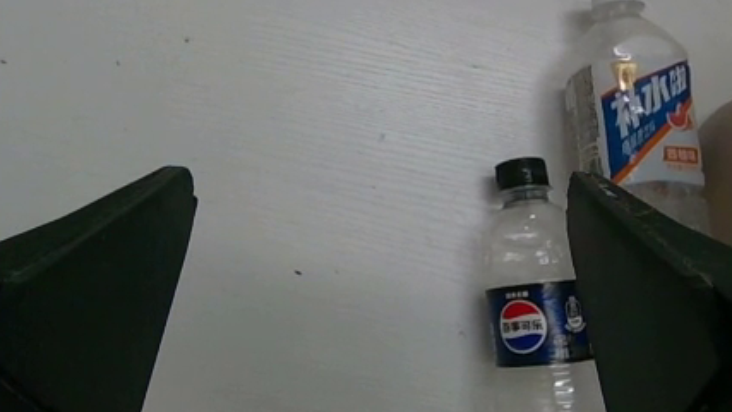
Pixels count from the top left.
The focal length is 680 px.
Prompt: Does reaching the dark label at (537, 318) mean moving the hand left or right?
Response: Right, that's it.

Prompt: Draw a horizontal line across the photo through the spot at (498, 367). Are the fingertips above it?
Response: Yes.

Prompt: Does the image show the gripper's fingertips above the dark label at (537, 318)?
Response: Yes.

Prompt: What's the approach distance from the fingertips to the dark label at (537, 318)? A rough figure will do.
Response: Estimated 2 inches.

